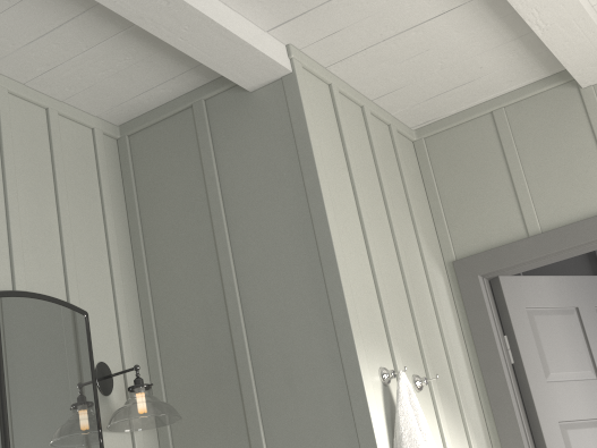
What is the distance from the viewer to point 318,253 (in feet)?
10.4

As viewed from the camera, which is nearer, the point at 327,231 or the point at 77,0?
the point at 77,0

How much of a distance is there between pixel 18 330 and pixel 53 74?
891 millimetres

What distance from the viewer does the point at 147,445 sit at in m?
3.23

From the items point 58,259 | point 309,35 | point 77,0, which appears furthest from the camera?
point 309,35

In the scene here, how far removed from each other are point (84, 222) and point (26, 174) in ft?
0.94

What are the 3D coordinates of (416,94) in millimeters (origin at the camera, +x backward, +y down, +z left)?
(-3926, -496, -446)

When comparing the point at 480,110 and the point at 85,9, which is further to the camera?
the point at 480,110

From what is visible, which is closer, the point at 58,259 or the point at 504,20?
the point at 58,259

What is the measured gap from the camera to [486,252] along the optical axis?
3.96 m

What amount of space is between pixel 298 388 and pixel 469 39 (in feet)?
4.54

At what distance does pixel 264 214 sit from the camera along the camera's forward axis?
329 cm

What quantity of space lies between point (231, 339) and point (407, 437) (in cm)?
63

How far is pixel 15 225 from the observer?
2.98 metres

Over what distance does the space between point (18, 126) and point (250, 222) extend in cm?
82

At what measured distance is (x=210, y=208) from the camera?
3386 mm

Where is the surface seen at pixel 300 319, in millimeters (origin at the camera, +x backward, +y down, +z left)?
(-3144, 295, -4)

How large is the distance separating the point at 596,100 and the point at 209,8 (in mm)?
1677

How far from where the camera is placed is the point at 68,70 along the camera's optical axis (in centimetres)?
322

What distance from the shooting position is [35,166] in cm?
319

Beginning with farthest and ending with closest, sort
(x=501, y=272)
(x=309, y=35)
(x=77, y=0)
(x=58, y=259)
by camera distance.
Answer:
(x=501, y=272)
(x=309, y=35)
(x=58, y=259)
(x=77, y=0)

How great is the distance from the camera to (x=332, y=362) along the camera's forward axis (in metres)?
3.06

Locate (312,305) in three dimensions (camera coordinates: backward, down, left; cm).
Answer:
(-313, 25, -4)
